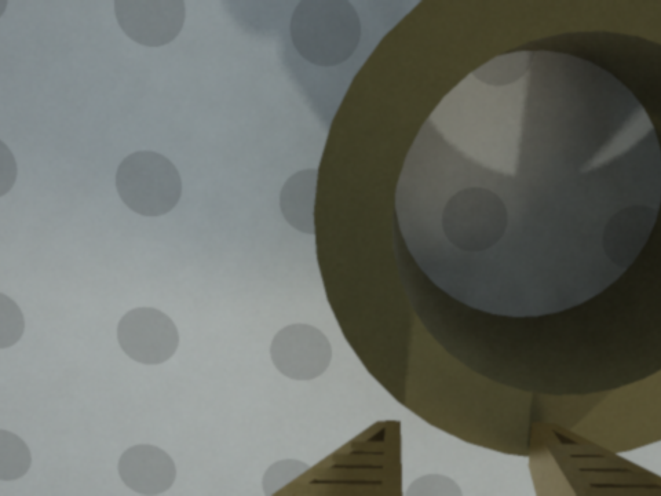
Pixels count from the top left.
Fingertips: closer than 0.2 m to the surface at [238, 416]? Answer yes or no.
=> yes
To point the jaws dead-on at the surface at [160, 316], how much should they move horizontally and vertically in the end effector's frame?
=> left 0.087 m, up 0.010 m
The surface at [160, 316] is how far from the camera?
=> about 0.178 m
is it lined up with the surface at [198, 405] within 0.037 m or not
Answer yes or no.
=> no
